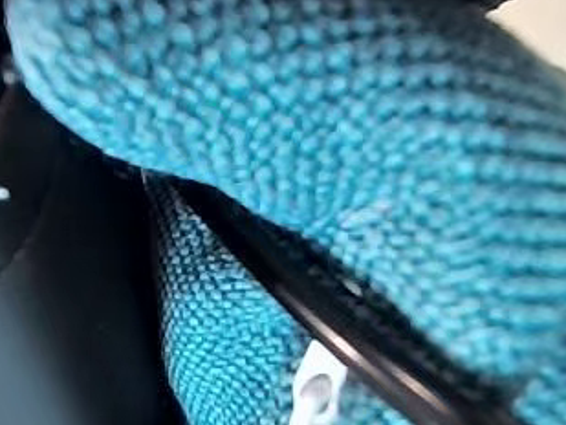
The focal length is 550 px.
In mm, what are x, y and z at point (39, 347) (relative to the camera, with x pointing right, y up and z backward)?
(-27, -15, -59)

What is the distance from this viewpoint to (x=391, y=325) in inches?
2.33

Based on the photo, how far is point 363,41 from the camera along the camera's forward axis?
54 mm

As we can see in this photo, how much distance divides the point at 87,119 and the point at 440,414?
0.044 m

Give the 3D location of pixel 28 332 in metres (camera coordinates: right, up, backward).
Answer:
(-0.028, -0.013, -0.058)

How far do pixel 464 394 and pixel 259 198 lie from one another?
2.8cm

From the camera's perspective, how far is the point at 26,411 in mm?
62

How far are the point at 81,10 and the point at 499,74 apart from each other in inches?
1.61

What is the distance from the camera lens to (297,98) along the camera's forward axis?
0.053m

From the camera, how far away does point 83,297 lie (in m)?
0.060

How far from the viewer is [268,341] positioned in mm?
63

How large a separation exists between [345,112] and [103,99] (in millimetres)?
23

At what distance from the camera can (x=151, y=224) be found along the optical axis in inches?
2.64

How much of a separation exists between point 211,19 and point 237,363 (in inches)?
1.49

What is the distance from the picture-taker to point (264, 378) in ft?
0.207

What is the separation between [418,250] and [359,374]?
0.014m

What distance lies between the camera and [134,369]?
0.218 ft

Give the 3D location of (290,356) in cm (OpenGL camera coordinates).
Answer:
(0.1, -1.6, -6.2)
